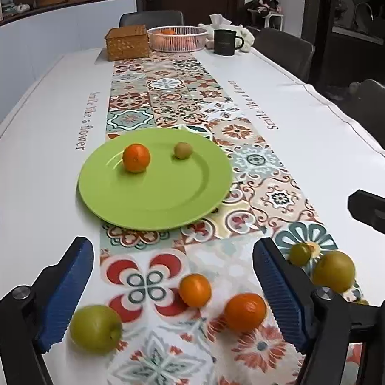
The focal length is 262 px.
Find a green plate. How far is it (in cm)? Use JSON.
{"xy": [155, 199], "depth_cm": 35.1}
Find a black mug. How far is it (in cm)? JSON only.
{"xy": [225, 41], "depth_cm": 89.2}
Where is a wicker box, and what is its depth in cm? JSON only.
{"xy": [128, 44], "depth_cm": 86.8}
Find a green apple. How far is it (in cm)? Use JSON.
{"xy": [95, 328], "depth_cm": 18.2}
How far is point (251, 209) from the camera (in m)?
0.336
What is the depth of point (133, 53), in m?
0.895
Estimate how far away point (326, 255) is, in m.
0.232
